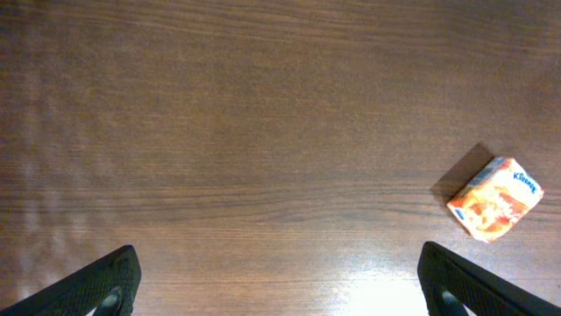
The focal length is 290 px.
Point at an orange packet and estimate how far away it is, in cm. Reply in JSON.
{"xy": [501, 193], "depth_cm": 27.5}
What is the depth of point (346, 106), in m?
0.28
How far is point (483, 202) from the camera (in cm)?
27.5
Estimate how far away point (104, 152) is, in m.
0.25
